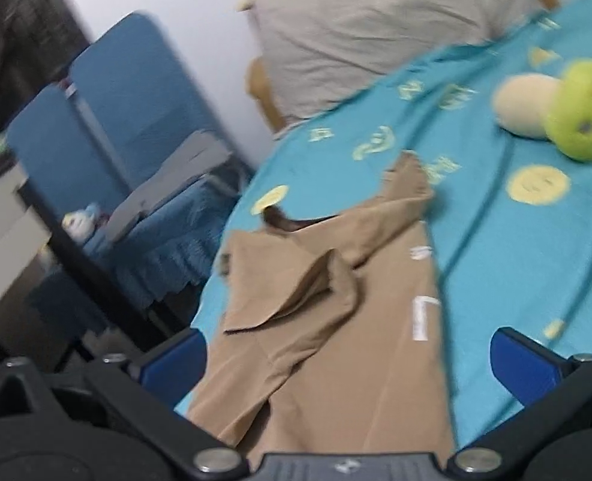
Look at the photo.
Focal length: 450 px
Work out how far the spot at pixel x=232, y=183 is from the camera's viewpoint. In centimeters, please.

It's about 113.1 centimeters away.

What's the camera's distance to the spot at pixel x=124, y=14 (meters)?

The spot at pixel x=124, y=14 sits about 1.206 meters away.

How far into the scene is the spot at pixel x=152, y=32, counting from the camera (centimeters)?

The spot at pixel x=152, y=32 sits about 121.5 centimeters away.

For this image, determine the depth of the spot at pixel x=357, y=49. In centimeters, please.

About 92.4 centimeters from the camera.

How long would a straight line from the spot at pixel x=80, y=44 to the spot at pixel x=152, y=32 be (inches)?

Around 13.1 inches.

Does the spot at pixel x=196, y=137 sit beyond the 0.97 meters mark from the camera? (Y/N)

Y

